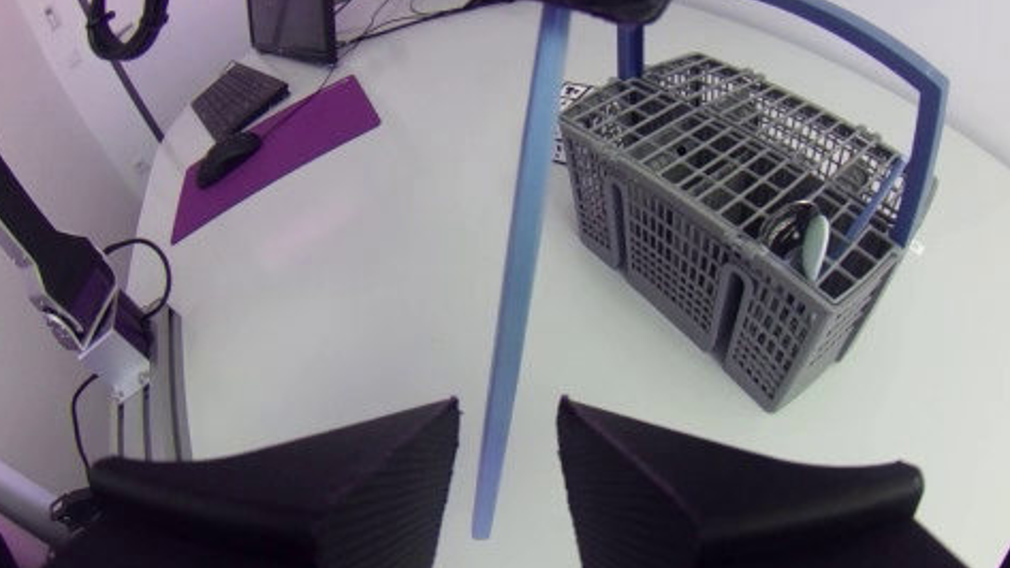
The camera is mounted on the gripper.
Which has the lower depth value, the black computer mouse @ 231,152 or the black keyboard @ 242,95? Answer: the black computer mouse
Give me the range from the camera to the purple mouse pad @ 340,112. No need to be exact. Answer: 67 cm
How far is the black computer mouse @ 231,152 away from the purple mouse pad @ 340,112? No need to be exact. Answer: 18 cm
